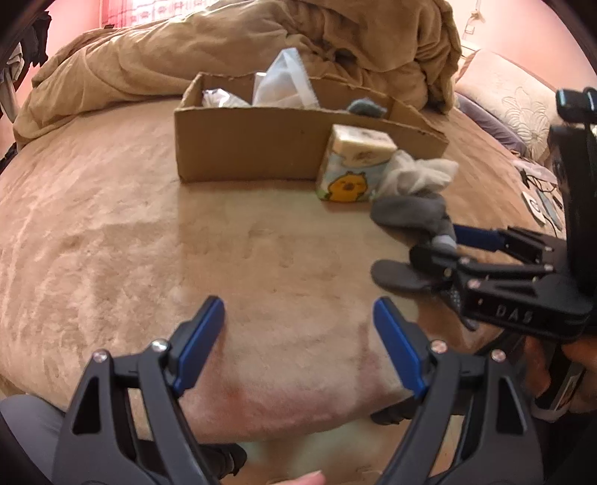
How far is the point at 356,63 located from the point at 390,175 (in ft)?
1.196

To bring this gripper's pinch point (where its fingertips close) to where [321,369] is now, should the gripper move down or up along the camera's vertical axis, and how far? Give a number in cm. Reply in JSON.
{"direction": "down", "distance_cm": 4.1}

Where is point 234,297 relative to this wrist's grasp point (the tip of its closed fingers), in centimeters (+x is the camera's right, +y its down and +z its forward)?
(-3.7, -0.1, 0.1)

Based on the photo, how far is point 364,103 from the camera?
0.139 m

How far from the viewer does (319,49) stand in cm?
33.8

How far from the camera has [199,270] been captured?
0.135m

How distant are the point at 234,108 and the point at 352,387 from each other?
19.2 cm

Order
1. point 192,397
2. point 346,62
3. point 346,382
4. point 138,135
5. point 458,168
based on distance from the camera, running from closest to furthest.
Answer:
point 192,397 → point 346,382 → point 138,135 → point 458,168 → point 346,62

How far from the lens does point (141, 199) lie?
0.155 meters

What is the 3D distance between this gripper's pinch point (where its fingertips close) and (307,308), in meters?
0.011

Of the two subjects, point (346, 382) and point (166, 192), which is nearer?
point (346, 382)

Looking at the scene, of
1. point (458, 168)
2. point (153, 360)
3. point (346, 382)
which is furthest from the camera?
point (458, 168)

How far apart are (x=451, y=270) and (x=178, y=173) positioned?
0.705 ft

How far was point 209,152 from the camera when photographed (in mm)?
152

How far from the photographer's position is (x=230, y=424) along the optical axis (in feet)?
0.313

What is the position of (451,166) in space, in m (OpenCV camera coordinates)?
(0.153, -0.074, 0.180)

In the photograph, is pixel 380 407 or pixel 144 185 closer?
pixel 380 407

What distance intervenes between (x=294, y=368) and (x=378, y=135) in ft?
0.551

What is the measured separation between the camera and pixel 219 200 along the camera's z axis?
0.168m

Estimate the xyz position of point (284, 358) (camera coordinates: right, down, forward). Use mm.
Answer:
(-7, 67, 119)

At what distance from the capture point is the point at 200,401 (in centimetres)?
9.7

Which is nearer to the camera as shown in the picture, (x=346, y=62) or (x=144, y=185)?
(x=144, y=185)

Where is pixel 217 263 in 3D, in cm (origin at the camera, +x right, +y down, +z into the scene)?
(-5.1, 1.4, 14.0)

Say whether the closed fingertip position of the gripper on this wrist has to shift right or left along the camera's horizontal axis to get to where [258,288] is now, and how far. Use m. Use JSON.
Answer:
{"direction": "left", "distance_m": 0.023}

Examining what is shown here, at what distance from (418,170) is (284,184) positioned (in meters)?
0.119

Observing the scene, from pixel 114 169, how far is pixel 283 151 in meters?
0.180

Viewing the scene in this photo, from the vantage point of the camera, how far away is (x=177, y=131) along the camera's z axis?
5.12 inches
